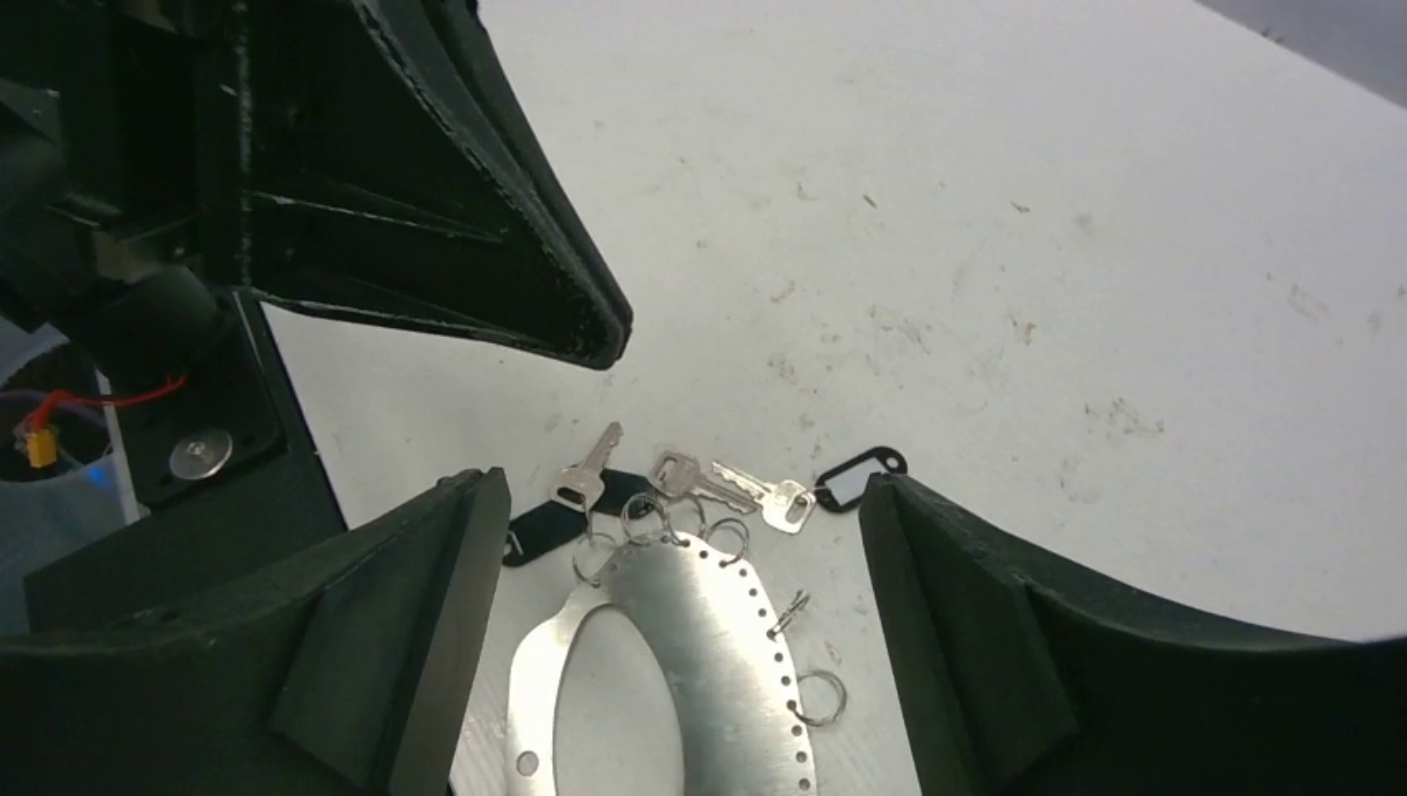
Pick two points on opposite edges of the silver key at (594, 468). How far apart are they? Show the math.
Physical size: about 4.4 cm
Endpoints: (564, 505), (621, 436)
Size in the image = sqrt((621 - 564)^2 + (505 - 436)^2) = 89 px
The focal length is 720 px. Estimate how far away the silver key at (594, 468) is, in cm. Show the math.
Depth = focal length * physical size / size in the image = 720 * 4.4 / 89 = 35.6 cm
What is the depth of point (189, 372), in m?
0.383
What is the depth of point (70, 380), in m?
0.397
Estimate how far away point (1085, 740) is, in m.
0.068
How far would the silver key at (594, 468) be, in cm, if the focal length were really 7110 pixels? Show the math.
Depth = focal length * physical size / size in the image = 7110 * 4.4 / 89 = 351.5 cm
